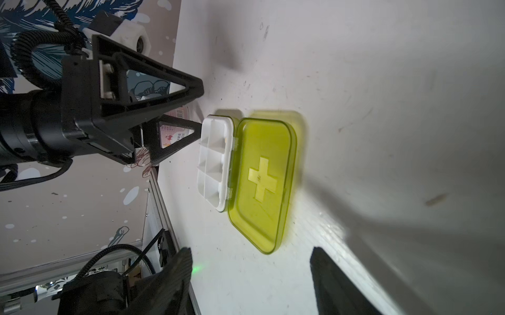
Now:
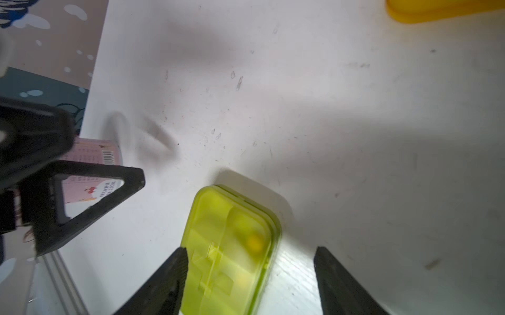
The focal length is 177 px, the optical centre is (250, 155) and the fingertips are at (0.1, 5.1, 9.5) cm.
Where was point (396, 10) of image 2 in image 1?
out of view
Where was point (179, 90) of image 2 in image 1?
[223, 51]
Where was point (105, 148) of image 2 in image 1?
[179, 108]
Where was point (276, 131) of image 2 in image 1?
[292, 74]
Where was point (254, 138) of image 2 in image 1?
[274, 83]
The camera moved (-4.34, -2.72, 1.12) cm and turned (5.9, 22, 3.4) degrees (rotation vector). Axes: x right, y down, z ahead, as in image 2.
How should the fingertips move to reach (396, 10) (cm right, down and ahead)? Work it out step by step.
In image 1: out of view, so can't triangulate
Depth by eye ~ 9.4 cm
Right of the camera ~ 7.8 cm
Down from the camera ~ -7.2 cm
From the fingertips = (right, down, depth) - fingertips = (7.8, -7.2, 9.4) - (0.1, 5.1, 9.5) = (7.7, -12.3, -0.1) cm
Would closing now pinch that exact spot? no
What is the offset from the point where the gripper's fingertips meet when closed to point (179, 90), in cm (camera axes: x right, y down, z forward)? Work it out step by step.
In image 1: (223, 51)
Lens distortion: small
Without the rotation = (223, 51) rotated by (-5.9, -22, -3.4) degrees = (142, 65)
Disparity in x = 142 - 179 = -37 px
Pixels from centre = 142 - 250 = -108 px
Depth = (focal length * move right - pixels from centre * move ahead) / disparity = (177 * (-4.34) - (-108) * 1.12) / (-37) = (-768.18 - (-120.96)) / (-37) = -647.22 / (-37) = 17.5 cm
Right of the camera ~ -7.0 cm
Down from the camera ~ -6.0 cm
From the fingertips = (right, down, depth) - fingertips = (-7.0, -6.0, 17.5) - (0.1, 5.1, 9.5) = (-7.1, -11.1, 8.0) cm
Would closing now pinch that exact spot? no
